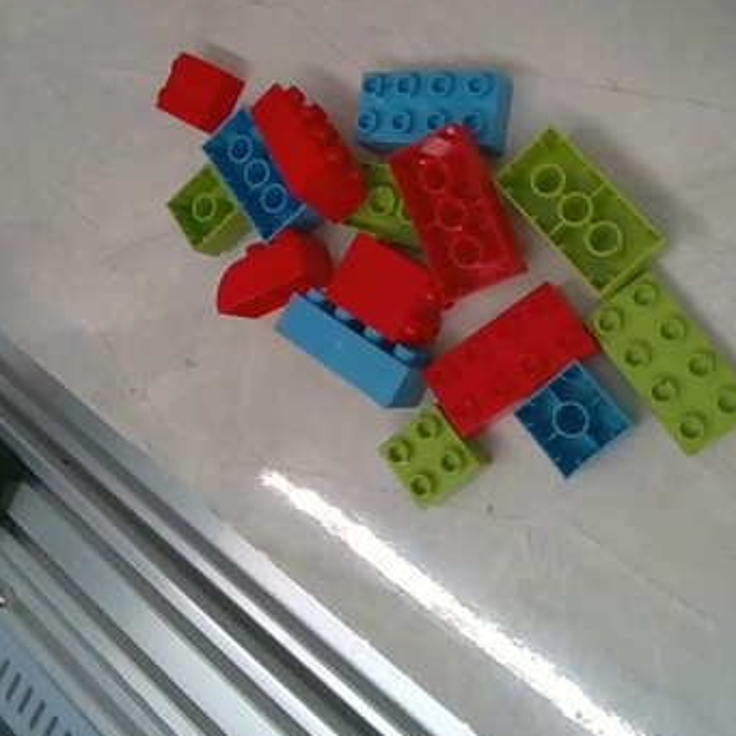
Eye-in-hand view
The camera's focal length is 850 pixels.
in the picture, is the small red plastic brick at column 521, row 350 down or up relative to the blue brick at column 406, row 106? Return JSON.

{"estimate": "down"}

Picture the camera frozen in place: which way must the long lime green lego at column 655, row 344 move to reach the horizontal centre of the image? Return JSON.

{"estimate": "left"}

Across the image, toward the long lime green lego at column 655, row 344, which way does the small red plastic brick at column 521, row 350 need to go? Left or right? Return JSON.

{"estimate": "right"}

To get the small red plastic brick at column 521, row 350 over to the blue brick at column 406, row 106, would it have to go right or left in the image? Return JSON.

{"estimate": "left"}

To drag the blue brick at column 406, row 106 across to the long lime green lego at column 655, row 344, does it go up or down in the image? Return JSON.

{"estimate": "down"}

